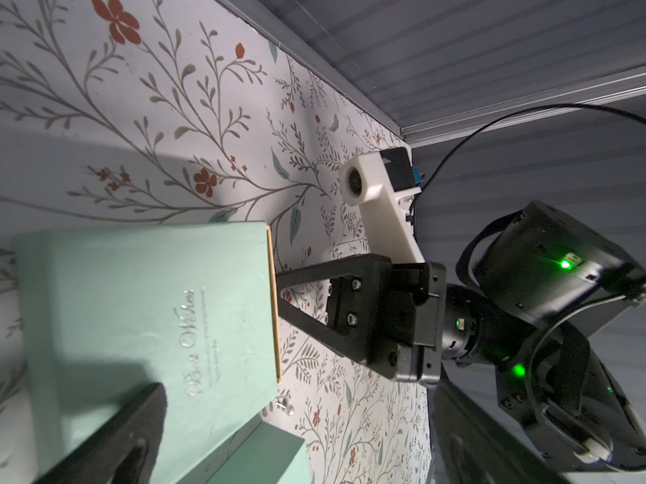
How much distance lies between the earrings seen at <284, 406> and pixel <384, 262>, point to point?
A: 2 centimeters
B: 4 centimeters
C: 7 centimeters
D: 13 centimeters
D: 13 centimeters
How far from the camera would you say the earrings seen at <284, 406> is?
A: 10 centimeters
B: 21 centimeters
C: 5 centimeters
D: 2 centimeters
B: 21 centimeters
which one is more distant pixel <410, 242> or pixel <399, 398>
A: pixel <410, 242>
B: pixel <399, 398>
B: pixel <399, 398>
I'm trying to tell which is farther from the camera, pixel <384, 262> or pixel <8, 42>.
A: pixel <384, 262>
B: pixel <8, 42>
A: pixel <384, 262>
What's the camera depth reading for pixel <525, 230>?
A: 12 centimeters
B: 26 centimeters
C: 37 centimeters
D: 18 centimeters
D: 18 centimeters
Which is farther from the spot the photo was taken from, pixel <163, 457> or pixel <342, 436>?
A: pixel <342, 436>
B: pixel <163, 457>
A: pixel <342, 436>
